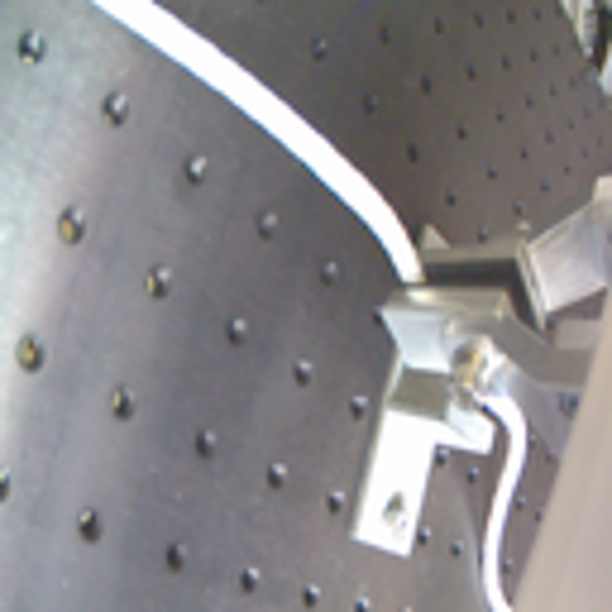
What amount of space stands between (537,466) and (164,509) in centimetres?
19.9

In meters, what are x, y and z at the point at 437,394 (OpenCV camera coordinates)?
(0.044, 0.022, 0.157)

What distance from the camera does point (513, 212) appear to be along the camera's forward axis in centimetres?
22.5

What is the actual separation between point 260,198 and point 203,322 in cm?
3.2

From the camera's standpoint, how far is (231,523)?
0.441 feet

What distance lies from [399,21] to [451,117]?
0.04 metres

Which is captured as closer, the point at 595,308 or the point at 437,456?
the point at 437,456

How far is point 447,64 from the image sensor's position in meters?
0.20

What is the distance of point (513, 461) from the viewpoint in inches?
8.23

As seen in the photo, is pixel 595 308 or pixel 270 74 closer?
pixel 270 74

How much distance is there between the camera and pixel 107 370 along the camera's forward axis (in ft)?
0.38

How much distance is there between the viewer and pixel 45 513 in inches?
4.12

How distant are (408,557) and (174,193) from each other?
0.13 metres

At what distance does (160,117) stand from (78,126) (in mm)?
22

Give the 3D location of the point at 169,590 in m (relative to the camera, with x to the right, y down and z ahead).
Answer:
(-0.035, 0.057, 0.123)

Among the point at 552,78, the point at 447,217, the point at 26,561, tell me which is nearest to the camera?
the point at 26,561

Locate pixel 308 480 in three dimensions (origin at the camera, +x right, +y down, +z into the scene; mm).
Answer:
(2, 40, 150)

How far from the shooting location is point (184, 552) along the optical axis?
12.6 cm

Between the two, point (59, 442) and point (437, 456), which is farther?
point (437, 456)

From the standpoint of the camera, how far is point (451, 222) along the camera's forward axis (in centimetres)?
19.4

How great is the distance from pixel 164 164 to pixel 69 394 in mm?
49

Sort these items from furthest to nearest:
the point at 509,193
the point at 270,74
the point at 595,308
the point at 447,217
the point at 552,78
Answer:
the point at 595,308, the point at 552,78, the point at 509,193, the point at 447,217, the point at 270,74

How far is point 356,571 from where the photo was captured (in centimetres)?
16.2
